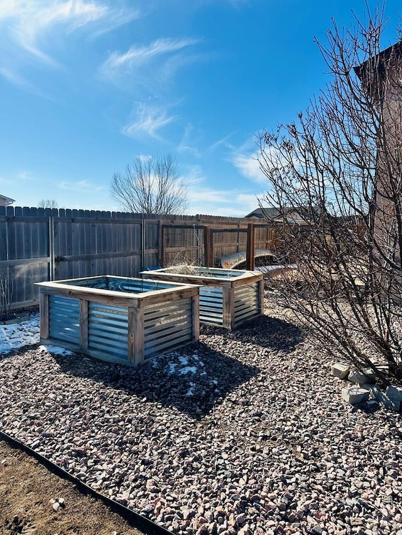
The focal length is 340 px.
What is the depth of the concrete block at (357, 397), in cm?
270.3
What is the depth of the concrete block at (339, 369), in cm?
316.4
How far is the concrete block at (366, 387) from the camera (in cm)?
283.4
